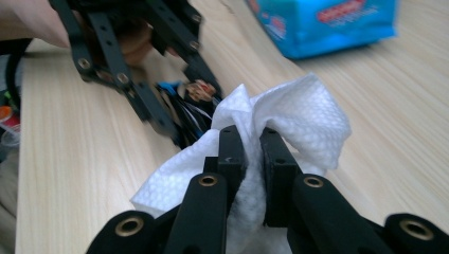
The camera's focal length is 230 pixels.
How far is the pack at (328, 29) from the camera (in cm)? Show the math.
Real size ≈ 13.4 cm
Edge pixels: (265, 29), (394, 29)
Apparent size = 394 − 265 = 129 px
Depth = focal length × real size ÷ apparent size = 230 × 13.4 ÷ 129 = 23.9 cm
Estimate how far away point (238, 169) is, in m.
0.072
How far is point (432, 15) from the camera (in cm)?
29.6
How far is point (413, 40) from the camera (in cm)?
26.8
